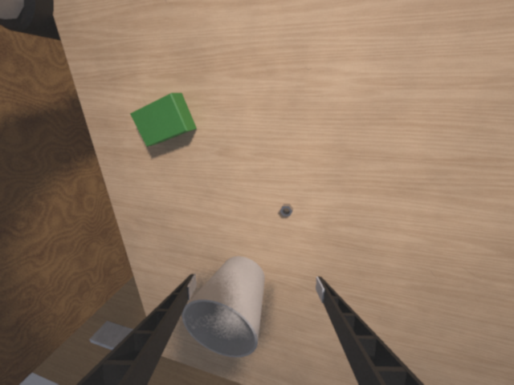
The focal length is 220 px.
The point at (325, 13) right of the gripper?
yep

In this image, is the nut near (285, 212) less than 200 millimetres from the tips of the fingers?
yep

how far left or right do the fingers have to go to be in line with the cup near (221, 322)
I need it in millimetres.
47 millimetres to the left

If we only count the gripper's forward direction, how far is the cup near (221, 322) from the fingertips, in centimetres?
12.0 centimetres

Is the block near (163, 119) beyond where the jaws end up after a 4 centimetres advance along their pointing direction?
yep

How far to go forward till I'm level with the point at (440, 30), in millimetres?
33 millimetres

